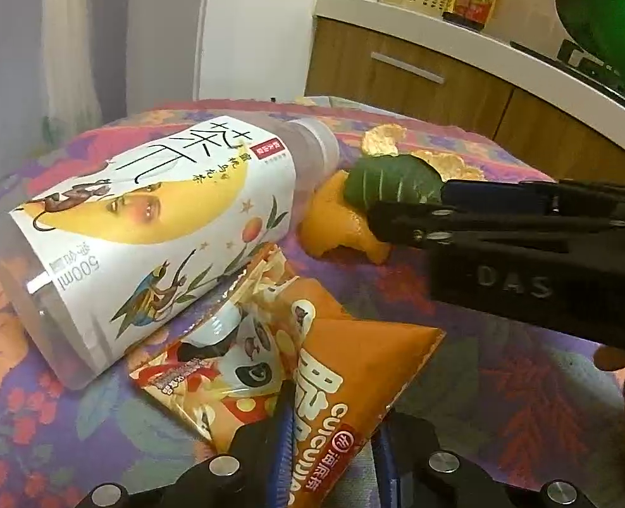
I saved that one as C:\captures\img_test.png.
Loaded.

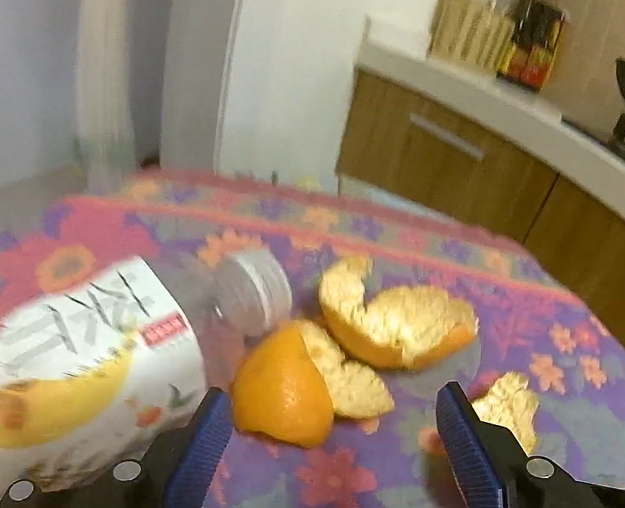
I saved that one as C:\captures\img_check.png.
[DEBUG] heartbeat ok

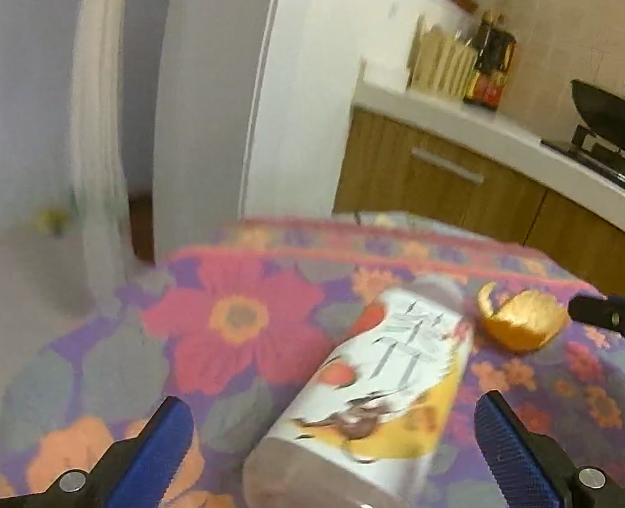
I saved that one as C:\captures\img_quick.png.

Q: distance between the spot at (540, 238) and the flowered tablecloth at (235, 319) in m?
The real-world distance between the spot at (540, 238) and the flowered tablecloth at (235, 319) is approximately 0.53 m.
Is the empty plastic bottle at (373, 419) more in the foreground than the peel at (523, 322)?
yes
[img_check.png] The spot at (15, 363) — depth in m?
From where the picture was taken, the spot at (15, 363) is about 0.10 m away.
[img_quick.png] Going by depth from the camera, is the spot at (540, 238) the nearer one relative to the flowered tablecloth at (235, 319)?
no
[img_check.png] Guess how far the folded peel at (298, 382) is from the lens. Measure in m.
The distance from the camera to the folded peel at (298, 382) is 0.16 m.
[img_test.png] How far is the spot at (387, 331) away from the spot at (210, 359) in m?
The straight-line distance between the spot at (387, 331) and the spot at (210, 359) is 0.07 m.
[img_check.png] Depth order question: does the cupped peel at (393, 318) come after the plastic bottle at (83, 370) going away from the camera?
yes
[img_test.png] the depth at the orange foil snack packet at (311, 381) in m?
From the lens, the orange foil snack packet at (311, 381) is about 0.10 m away.
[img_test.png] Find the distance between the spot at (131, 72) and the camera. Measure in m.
Relative to the camera, the spot at (131, 72) sits at a depth of 0.73 m.
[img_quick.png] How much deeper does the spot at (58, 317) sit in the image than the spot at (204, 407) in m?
Measured from the camera, the spot at (58, 317) sits behind the spot at (204, 407) by 0.91 m.
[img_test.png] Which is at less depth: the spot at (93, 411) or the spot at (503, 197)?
Measured from the camera, the closer of the spot at (93, 411) and the spot at (503, 197) is the spot at (93, 411).
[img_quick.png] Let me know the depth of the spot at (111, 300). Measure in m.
Seen from the camera, the spot at (111, 300) lies at a depth of 0.25 m.
